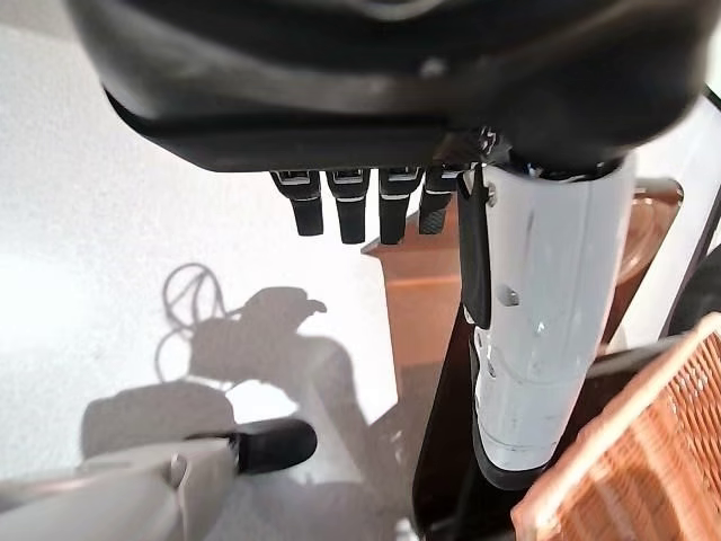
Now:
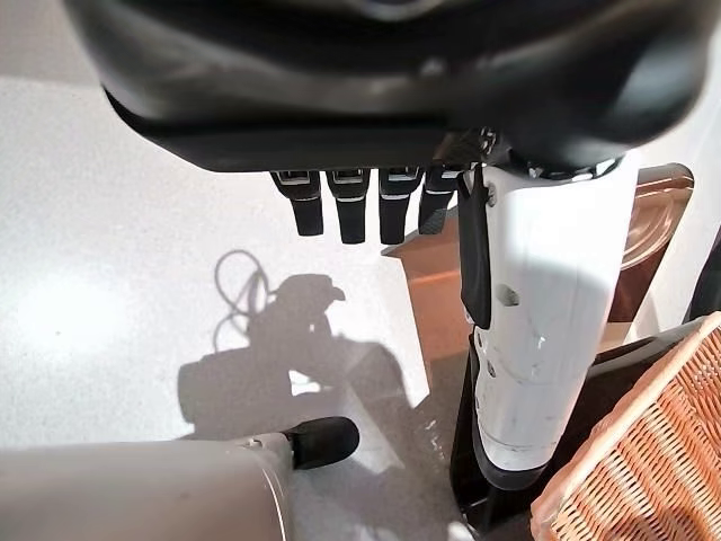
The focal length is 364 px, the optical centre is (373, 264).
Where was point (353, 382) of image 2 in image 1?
[316, 383]
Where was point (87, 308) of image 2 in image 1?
[22, 266]
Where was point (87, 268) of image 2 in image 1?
[30, 223]
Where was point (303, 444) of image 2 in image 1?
[252, 447]
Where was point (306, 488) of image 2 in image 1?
[250, 497]
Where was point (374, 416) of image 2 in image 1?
[336, 421]
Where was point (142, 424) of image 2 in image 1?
[66, 406]
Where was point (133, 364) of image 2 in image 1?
[67, 336]
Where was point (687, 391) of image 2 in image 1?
[676, 402]
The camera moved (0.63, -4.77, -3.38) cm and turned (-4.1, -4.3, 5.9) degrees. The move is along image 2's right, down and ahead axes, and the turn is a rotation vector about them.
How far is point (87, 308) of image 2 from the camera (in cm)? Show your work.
In image 1: (22, 266)
Lens distortion: small
Corrected for the turn = (22, 266) rotated by (4.1, 4.3, -5.9) degrees = (72, 273)
Parallax in y = 273 - 308 = -35 px
Pixels from centre = 273 - 264 = 9 px
Depth = (focal length × move down - pixels from centre × move ahead) / parallax = (364 × (-4.77) - 9 × (-3.38)) / (-35) = (-1736.28 - (-30.42)) / (-35) = -1705.86 / (-35) = 48.7 cm
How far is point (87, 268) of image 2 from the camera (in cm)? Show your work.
In image 1: (30, 223)
Lens distortion: small
Corrected for the turn = (30, 223) rotated by (4.1, 4.3, -5.9) degrees = (73, 232)
Parallax in y = 232 - 268 = -36 px
Pixels from centre = 232 - 264 = -32 px
Depth = (focal length × move down - pixels from centre × move ahead) / parallax = (364 × (-4.77) - (-32) × (-3.38)) / (-36) = (-1736.28 - 108.16) / (-36) = -1844.44 / (-36) = 51.2 cm
